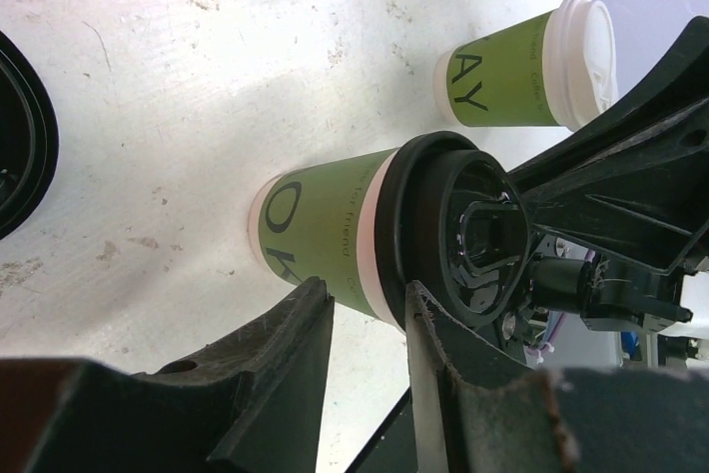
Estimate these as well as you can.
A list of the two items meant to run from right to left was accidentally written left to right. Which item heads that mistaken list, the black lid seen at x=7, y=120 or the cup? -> the black lid
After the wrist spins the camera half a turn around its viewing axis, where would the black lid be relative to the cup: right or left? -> right
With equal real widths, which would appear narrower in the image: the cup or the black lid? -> the cup
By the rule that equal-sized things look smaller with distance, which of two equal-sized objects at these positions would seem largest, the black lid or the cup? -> the black lid
